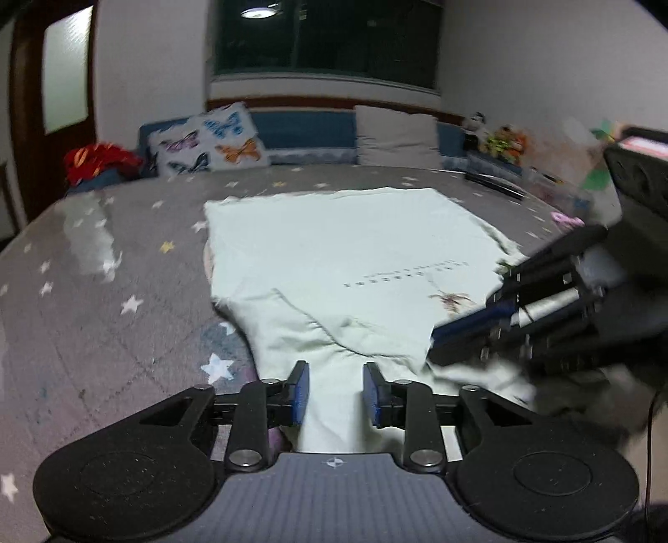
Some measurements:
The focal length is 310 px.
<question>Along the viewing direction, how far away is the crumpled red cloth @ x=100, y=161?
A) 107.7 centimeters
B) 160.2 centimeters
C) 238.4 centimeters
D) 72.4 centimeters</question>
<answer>A</answer>
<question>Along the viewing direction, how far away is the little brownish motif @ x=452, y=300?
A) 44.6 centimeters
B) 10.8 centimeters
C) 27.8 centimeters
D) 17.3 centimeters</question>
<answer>C</answer>
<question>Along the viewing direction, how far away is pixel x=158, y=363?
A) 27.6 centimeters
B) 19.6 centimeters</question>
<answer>B</answer>
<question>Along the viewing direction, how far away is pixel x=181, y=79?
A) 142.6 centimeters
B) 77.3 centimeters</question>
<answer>A</answer>
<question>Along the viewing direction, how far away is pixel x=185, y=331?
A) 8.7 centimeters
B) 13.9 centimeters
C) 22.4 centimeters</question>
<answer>C</answer>
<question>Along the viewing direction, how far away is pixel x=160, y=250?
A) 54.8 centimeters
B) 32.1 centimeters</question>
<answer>B</answer>
